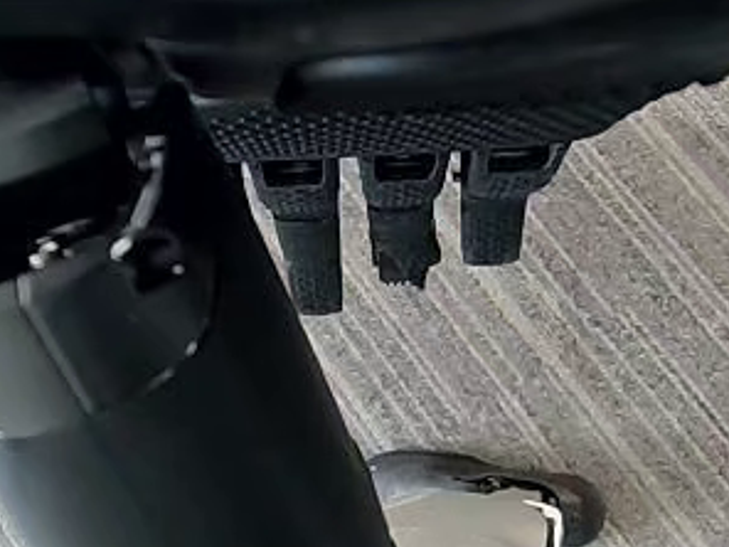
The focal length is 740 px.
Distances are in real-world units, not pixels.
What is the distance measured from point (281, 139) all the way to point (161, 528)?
0.146ft

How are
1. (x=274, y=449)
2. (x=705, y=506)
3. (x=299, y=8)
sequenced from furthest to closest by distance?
(x=705, y=506) → (x=274, y=449) → (x=299, y=8)

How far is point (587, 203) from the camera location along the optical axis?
625 millimetres

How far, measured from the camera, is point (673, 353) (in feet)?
1.968

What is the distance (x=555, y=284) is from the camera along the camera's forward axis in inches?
24.43

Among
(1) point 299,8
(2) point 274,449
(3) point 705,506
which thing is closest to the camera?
(1) point 299,8

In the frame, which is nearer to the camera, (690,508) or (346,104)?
(346,104)

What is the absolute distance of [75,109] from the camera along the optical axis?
2.46 inches

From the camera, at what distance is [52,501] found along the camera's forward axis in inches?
2.79

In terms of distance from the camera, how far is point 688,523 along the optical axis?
583 mm

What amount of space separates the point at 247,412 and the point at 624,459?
0.579 m

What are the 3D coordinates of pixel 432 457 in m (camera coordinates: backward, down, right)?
(-0.618, 0.153, 0.057)

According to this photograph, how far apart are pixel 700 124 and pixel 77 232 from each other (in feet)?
2.080

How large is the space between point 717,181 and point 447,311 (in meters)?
0.228

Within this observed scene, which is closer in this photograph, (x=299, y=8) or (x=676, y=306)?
(x=299, y=8)

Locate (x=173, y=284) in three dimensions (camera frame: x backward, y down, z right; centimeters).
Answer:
(-6.7, 0.1, -1.7)

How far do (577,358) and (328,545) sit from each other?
0.555m

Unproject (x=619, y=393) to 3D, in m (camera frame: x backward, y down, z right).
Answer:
(-0.601, 0.095, 0.200)

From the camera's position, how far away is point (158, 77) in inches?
2.53

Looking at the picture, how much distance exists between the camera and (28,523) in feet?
0.243

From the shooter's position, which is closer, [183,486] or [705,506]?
[183,486]

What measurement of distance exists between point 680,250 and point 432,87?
0.593 metres

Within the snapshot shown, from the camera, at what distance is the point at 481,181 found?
0.142 metres
